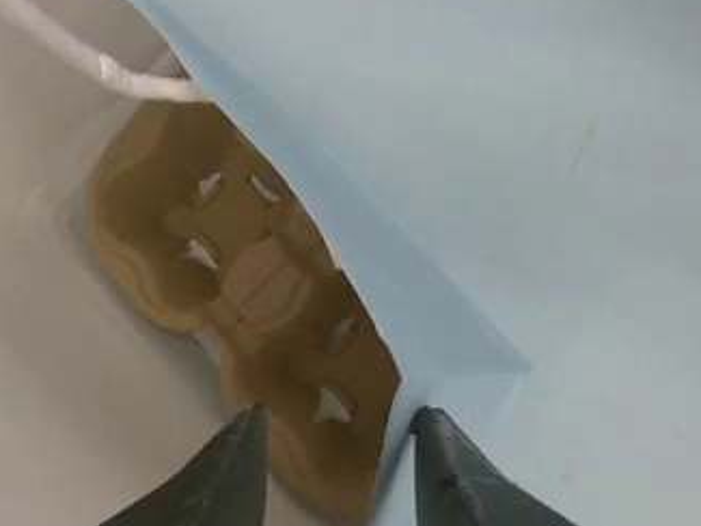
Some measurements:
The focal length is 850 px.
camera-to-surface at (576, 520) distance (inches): 14
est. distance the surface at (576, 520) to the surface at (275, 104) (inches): 10
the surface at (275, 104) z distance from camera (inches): 17
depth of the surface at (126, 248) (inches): 16
